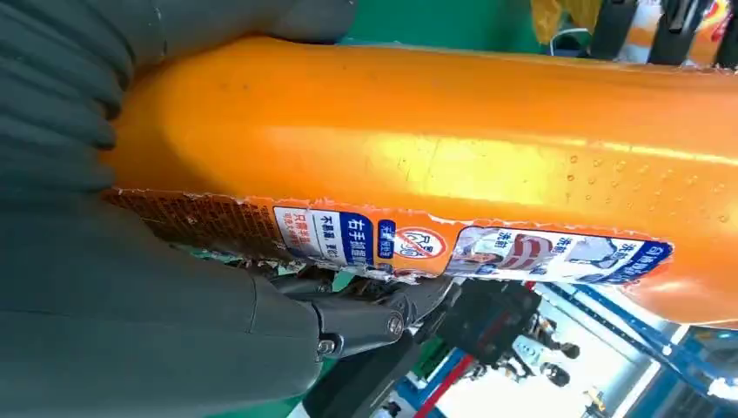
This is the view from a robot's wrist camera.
Depth reading at the surface at (353, 380)?
Answer: about 0.742 m
